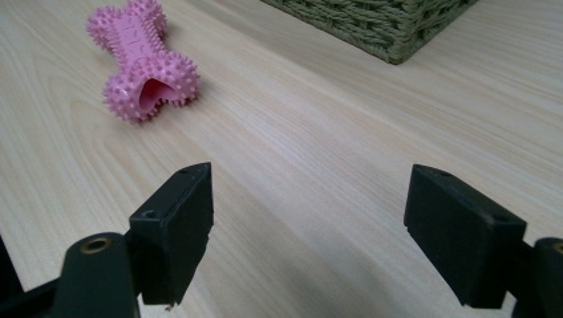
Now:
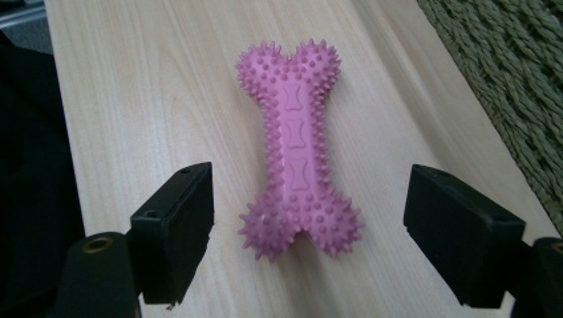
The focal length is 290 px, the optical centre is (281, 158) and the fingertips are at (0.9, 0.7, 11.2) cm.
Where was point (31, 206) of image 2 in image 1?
out of view
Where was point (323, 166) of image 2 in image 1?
[157, 46]
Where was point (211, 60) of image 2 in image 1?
[75, 48]
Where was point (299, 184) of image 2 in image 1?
[139, 56]
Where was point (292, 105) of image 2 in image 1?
[127, 26]
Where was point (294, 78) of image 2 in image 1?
[126, 16]
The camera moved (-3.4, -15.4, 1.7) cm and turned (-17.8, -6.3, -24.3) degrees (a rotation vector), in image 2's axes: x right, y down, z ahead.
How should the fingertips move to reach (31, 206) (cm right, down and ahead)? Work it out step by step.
Same point in image 1: out of view, so can't triangulate
Depth by eye ≈ 21.7 cm
Right of the camera ≈ -18.9 cm
Down from the camera ≈ 3.6 cm
From the fingertips = (right, down, depth) - fingertips = (-18.9, 3.6, 21.7) - (0.9, 0.7, 11.2) = (-19.8, 2.9, 10.5) cm
Between the fingers? no
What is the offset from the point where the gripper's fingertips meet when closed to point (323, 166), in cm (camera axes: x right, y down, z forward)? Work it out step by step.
Same point in image 1: (157, 46)
Lens distortion: small
Corrected for the turn = (157, 46) rotated by (17.8, 6.3, 24.3) degrees = (257, -113)
Parallax in y = -113 - 166 = -279 px
Pixels from centre = -113 - 158 = -271 px
Depth = (focal length × move down - pixels from centre × move ahead) / parallax = (290 × (-15.4) - (-271) × 1.7) / (-279) = (-4466 - (-460.7)) / (-279) = -4005.3 / (-279) = 14.4 cm
Right of the camera = (x - centre x) × depth / focal length = (323 - 281) × 14.4 / 290 = 2.1 cm
Down from the camera = (y - centre y) × depth / focal length = (166 - 158) × 14.4 / 290 = 0.4 cm
From the fingertips = (right, down, depth) - fingertips = (2.1, 0.4, 14.4) - (0.9, 0.7, 11.2) = (1.2, -0.3, 3.2) cm
Between the fingers? no
